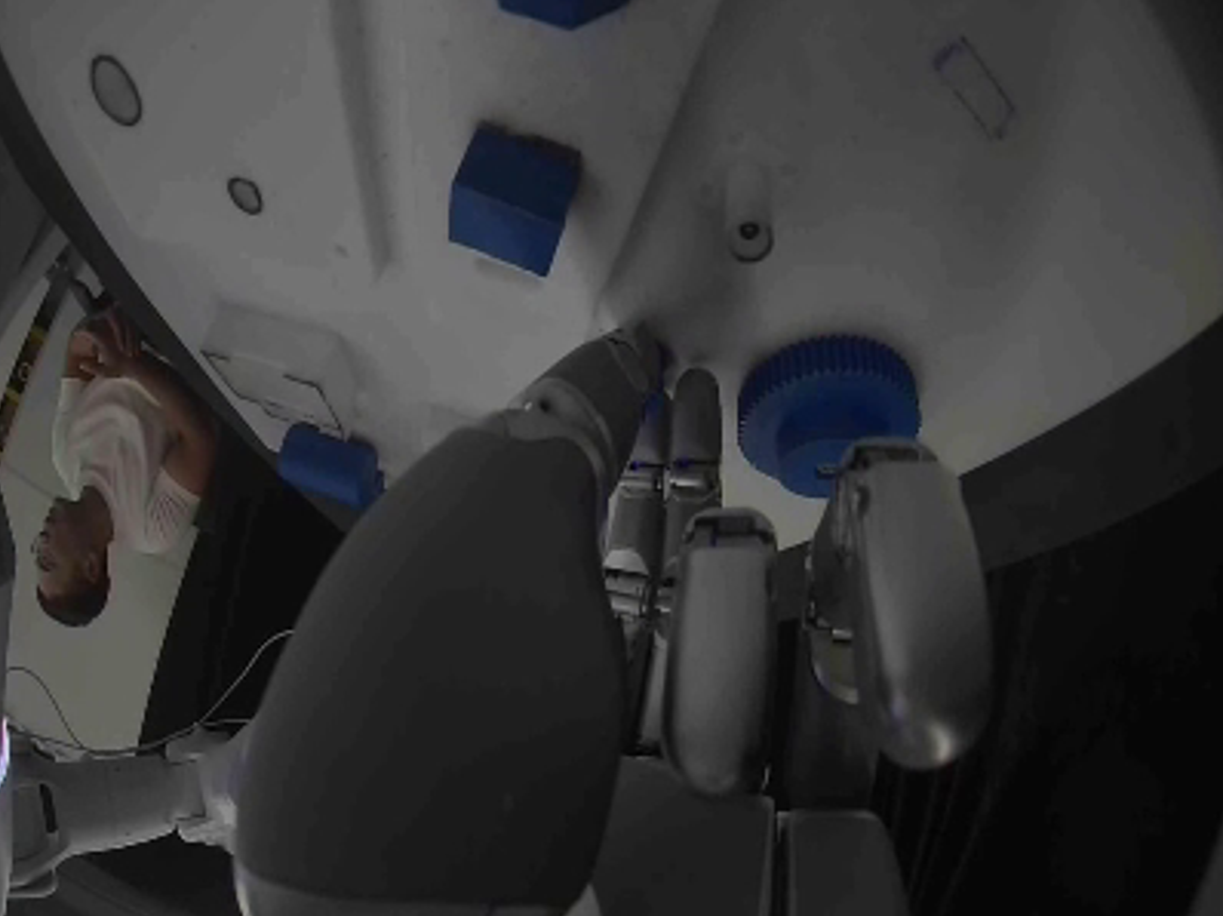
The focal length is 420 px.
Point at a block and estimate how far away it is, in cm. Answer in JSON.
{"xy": [514, 195], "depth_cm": 6.8}
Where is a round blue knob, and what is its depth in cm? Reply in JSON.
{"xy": [806, 404], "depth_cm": 10.9}
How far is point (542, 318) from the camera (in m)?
0.12
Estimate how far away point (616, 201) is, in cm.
8.0
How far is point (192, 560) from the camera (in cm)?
99.0
